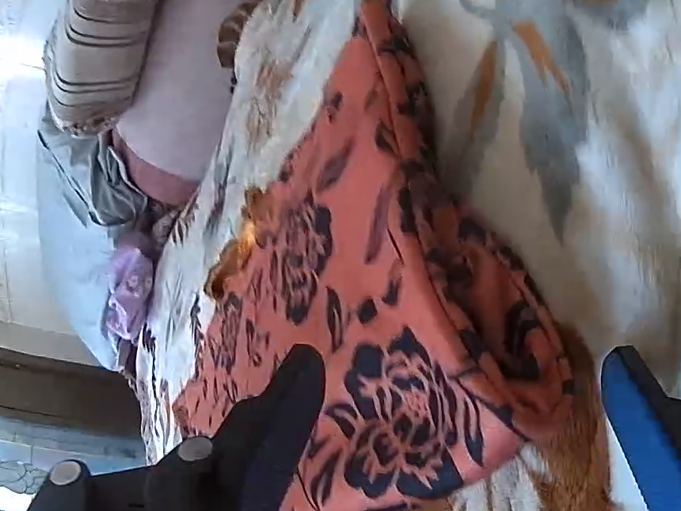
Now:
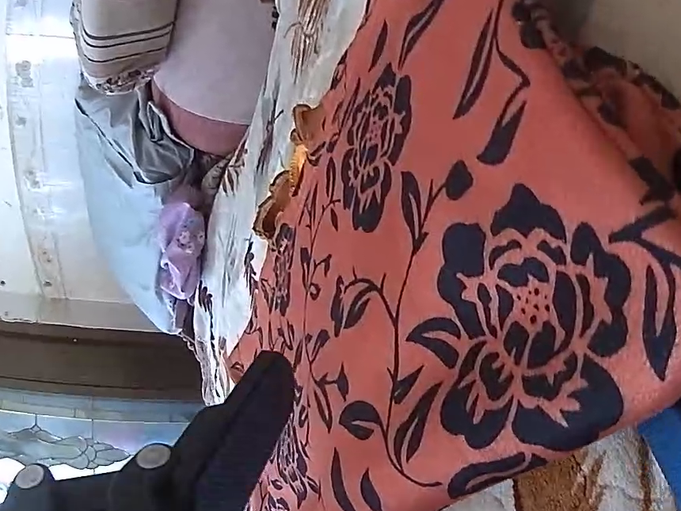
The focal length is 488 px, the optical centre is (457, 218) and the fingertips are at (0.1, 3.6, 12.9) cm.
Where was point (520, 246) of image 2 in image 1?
[406, 365]
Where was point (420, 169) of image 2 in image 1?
[341, 290]
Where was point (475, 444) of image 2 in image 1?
[371, 495]
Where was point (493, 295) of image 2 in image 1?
[387, 394]
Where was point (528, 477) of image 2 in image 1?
out of view
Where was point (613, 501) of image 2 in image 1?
out of view
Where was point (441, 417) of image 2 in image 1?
[344, 474]
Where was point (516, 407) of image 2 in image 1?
[399, 472]
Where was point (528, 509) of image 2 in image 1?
out of view
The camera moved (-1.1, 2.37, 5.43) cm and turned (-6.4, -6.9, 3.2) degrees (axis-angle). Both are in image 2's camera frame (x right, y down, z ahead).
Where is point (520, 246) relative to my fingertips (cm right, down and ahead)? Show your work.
Match in image 1: (406, 365)
Lens distortion: too large to triangulate
Depth ≈ 11.4 cm
Right of the camera = (x − centre x) × depth / focal length = (520 − 457) × 11.4 / 488 = 1.5 cm
Down from the camera = (y − centre y) × depth / focal length = (246 − 218) × 11.4 / 488 = 0.7 cm
From the fingertips = (right, down, depth) − fingertips = (1.5, 0.7, 11.4) − (0.1, 3.6, 12.9) = (1.4, -2.9, -1.5) cm
Between the fingers? no
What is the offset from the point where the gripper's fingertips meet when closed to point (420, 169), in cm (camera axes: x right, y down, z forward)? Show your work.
Match in image 1: (341, 290)
Lens distortion: small
Corrected for the turn = (341, 290) rotated by (6.4, 6.9, -3.2) degrees = (405, 239)
Shift in y = 239 − 169 = 70 px
Pixels from centre = 239 − 218 = 21 px
Depth = (focal length × move down − pixels from centre × move ahead) / shift = (488 × 2.37 − 21 × 5.43) / 70 = (1156.56 − 114.03) / 70 = 1042.53 / 70 = 14.9 cm
Right of the camera = (x − centre x) × depth / focal length = (420 − 457) × 14.9 / 488 = -1.1 cm
Down from the camera = (y − centre y) × depth / focal length = (169 − 218) × 14.9 / 488 = -1.5 cm
From the fingertips = (right, down, depth) − fingertips = (-1.1, -1.5, 14.9) − (0.1, 3.6, 12.9) = (-1.2, -5.1, 2.0) cm
Between the fingers? no
